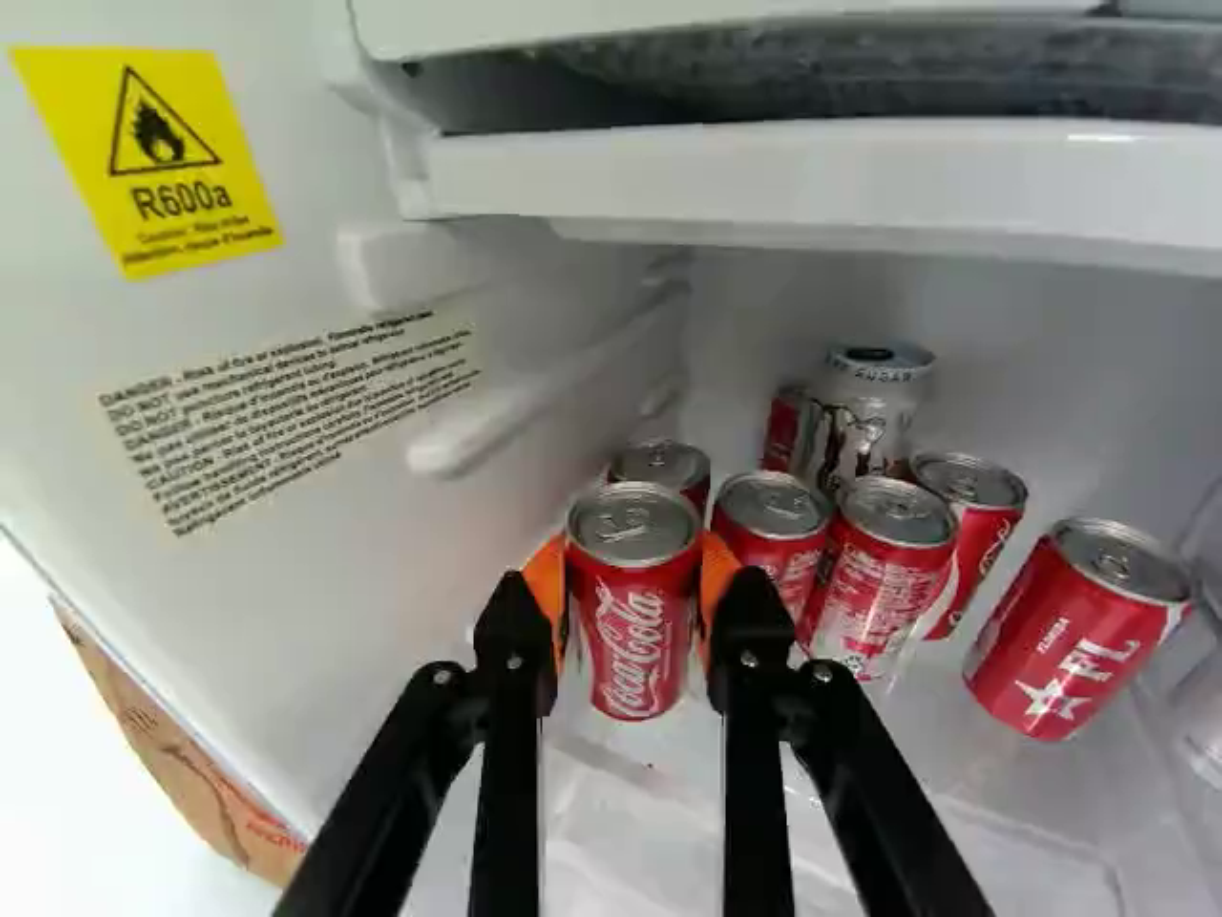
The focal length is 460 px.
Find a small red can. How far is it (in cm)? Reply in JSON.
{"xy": [770, 516], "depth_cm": 21.8}
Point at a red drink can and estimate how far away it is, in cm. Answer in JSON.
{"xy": [986, 495], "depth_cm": 23.0}
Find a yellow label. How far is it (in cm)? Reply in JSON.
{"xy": [142, 123], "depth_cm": 7.2}
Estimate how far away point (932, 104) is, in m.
0.137
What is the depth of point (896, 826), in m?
0.087
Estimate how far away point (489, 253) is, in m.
0.151
